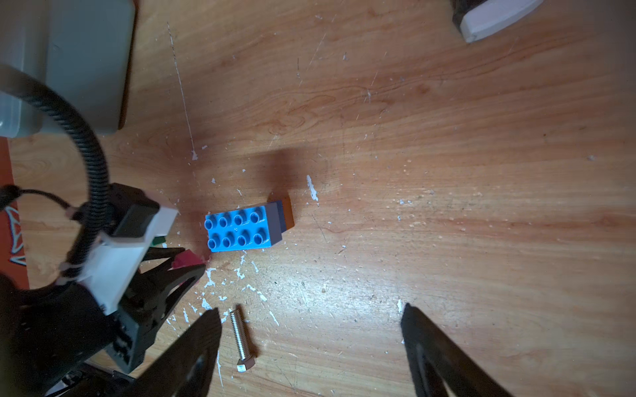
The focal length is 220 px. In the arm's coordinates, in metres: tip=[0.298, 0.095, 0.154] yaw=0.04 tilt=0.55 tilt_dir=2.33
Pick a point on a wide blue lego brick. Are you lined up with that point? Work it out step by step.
Wide blue lego brick: pixel (252, 228)
Where the gripper would land: (365, 238)
Offset right in the picture ≈ -0.078 m
Offset up in the picture ≈ 0.018 m
Picture right, in the arm's axes = (cos(yaw), sin(yaw)) = (cos(0.04), sin(0.04)) = (0.999, 0.040)
Picture up, in the arm's axes = (-sin(yaw), cos(yaw)) = (-0.040, 0.999)
Move = offset right × picture right + offset up × picture up = -0.078 × (0.999, 0.040) + 0.018 × (-0.040, 0.999) = (-0.079, 0.015) m
Goal = tip + move = (0.298, 0.095) + (-0.079, 0.015) = (0.219, 0.110) m
Length of the move = √((-0.079)² + 0.015²) = 0.080 m
Lined up (within 0.02 m)? 0.080 ≥ 0.02, so no
